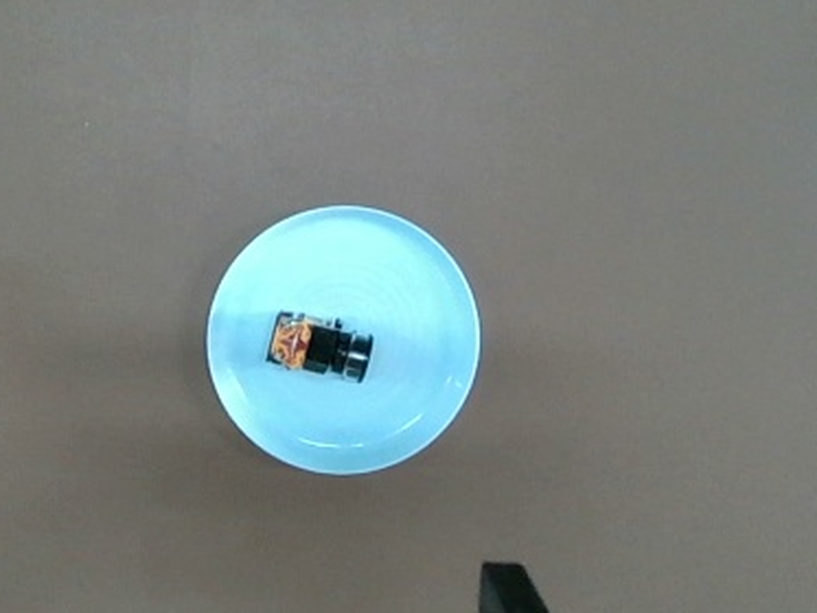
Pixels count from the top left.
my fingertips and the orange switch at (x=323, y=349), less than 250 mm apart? No.
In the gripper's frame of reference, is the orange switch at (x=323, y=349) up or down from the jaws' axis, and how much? Down 35 mm.
